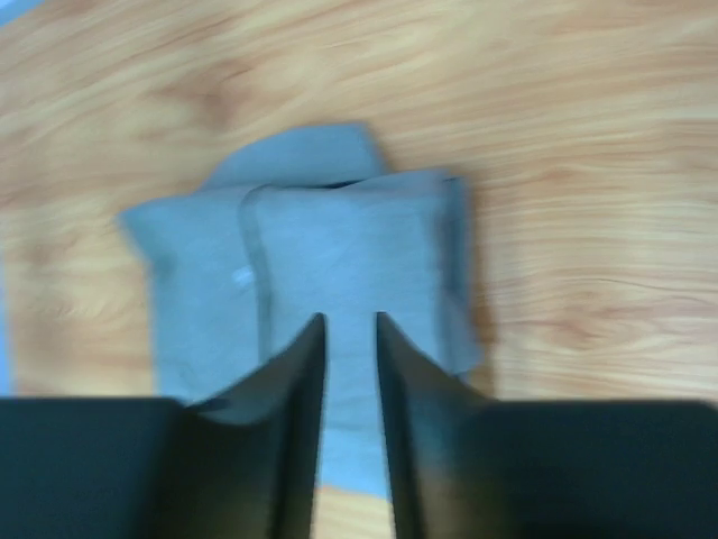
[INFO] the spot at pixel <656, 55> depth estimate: 21.8 cm.
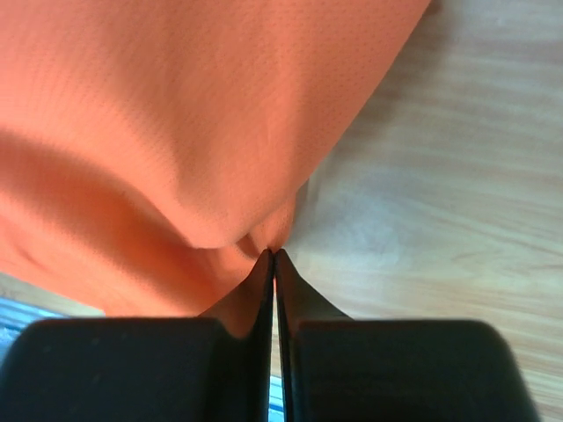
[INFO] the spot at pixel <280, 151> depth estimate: 11.1 cm.
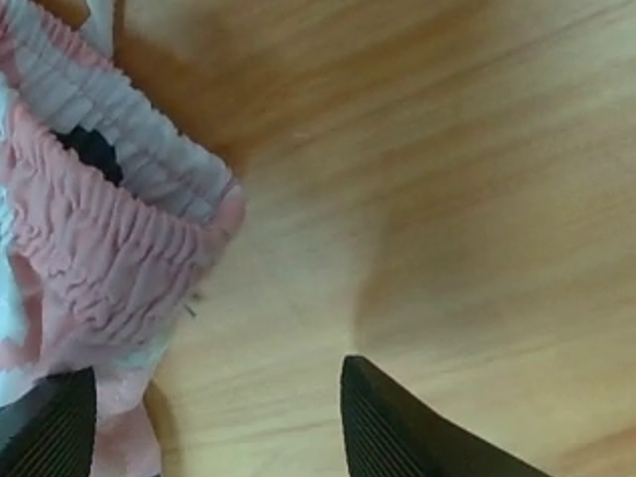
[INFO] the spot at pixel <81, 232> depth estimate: 12.7 cm.
